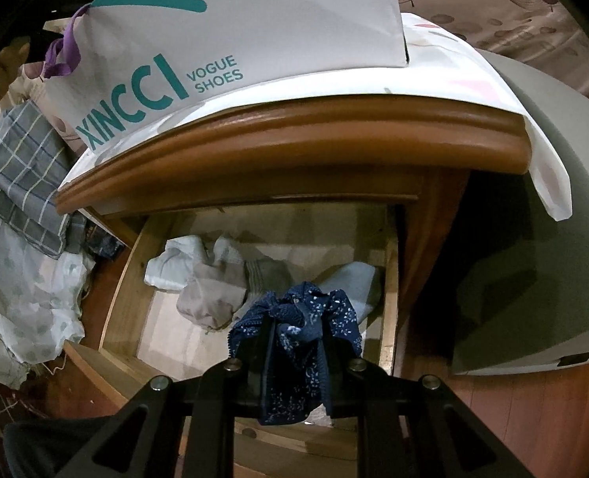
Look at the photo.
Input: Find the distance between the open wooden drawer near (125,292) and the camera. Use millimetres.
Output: ~291 millimetres
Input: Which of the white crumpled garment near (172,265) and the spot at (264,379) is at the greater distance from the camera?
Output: The white crumpled garment near (172,265)
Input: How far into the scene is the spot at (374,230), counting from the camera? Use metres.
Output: ~0.297 metres
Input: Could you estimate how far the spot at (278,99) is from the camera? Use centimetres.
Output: ~8.4 centimetres
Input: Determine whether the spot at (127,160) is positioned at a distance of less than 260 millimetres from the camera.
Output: Yep
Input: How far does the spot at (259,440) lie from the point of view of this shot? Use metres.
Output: ~0.142 metres
